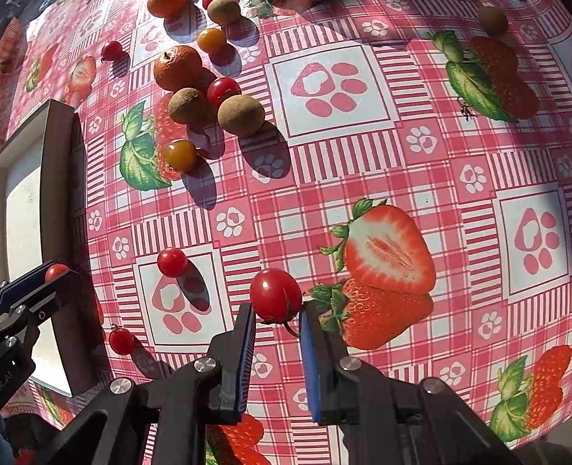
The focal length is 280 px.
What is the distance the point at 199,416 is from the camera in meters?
0.056

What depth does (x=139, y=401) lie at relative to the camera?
0.060 meters

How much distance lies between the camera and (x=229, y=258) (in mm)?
171

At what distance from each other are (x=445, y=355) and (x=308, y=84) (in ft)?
0.638

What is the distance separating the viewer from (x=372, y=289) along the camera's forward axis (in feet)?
0.506

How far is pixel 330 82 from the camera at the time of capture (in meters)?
0.161

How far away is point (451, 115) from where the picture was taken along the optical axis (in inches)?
5.72

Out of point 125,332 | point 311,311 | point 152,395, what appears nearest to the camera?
point 152,395

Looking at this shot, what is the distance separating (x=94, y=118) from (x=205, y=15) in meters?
0.141

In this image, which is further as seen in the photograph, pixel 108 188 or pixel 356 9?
pixel 108 188

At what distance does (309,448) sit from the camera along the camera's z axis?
0.156 metres

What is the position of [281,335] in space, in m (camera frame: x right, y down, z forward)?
(-0.003, 0.063, 0.163)

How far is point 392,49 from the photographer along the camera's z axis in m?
0.153

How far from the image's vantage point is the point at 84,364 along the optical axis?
0.616 feet

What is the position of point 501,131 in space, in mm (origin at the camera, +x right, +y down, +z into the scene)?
(146, -69, 138)

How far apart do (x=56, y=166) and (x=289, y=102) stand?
0.716 feet

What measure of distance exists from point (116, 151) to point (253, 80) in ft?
0.416

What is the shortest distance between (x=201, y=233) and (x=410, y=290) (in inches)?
5.31

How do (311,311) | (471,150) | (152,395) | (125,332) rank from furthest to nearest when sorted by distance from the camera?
(125,332) → (471,150) → (311,311) → (152,395)

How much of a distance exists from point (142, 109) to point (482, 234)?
263 millimetres

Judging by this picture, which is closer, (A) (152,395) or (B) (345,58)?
(A) (152,395)

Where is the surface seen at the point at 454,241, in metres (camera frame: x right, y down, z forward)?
(0.101, 0.005, 0.145)

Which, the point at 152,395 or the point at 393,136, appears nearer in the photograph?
the point at 152,395
